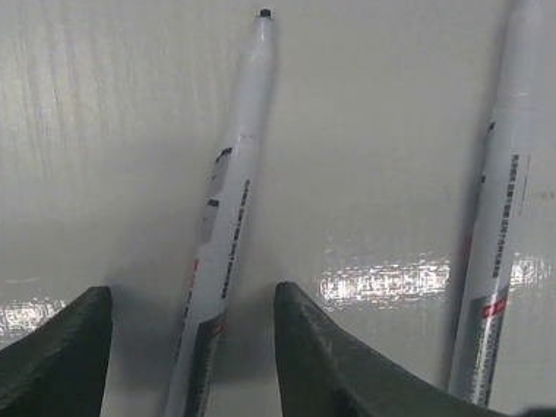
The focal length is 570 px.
[INFO] estimated depth of the spot at (56, 272): 142 mm
[INFO] the spot at (116, 163) distance to camera: 137 mm
[INFO] range to the spot at (545, 205): 150 mm
[INFO] the spot at (53, 382) distance from lens: 89 mm
